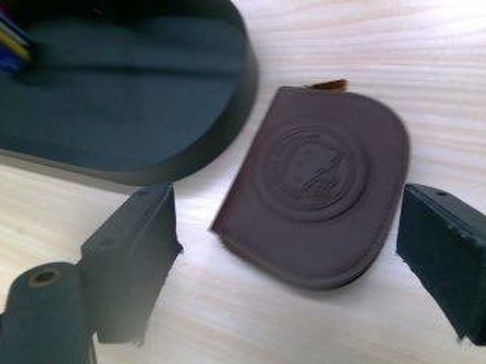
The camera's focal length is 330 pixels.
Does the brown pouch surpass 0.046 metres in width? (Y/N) Y
